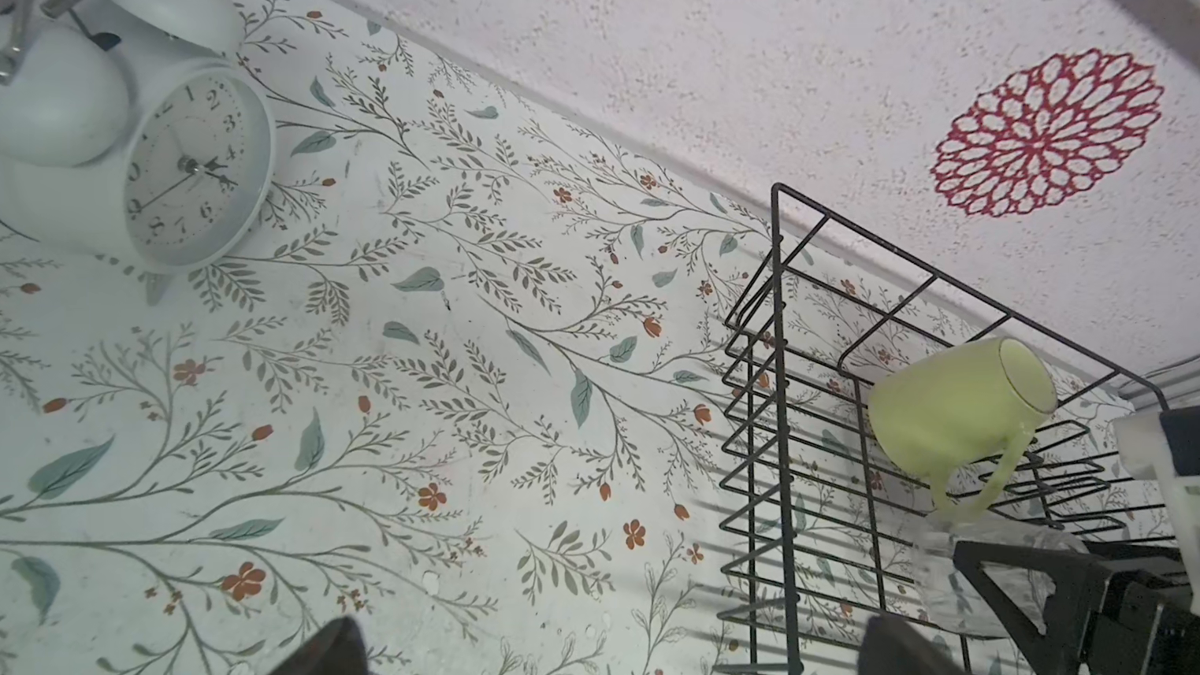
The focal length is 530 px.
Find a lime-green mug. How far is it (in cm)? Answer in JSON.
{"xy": [967, 403], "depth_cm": 37.7}
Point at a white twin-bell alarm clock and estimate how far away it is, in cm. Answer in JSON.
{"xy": [117, 141], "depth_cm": 20.5}
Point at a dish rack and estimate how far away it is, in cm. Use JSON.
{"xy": [826, 515], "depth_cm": 38.5}
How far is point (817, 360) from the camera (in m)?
0.45
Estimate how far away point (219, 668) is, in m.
0.23
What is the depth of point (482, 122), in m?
0.42
